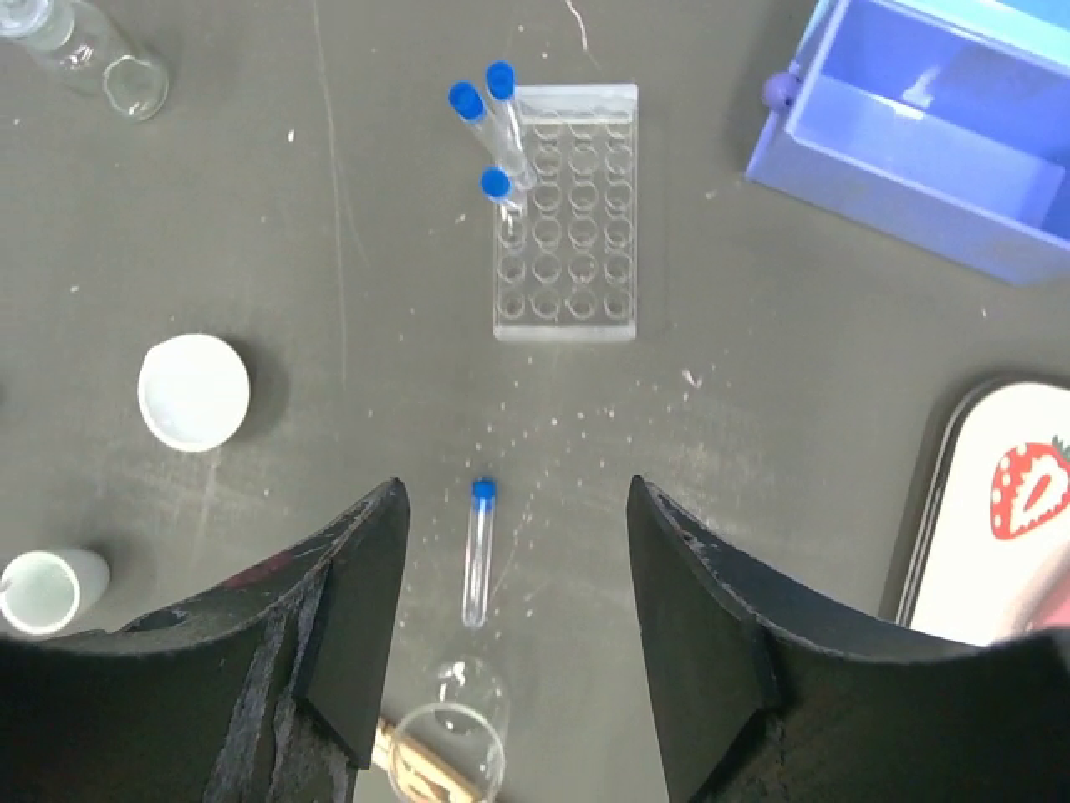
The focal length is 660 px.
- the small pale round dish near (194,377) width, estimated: 6.5 cm.
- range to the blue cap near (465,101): 29.2 cm.
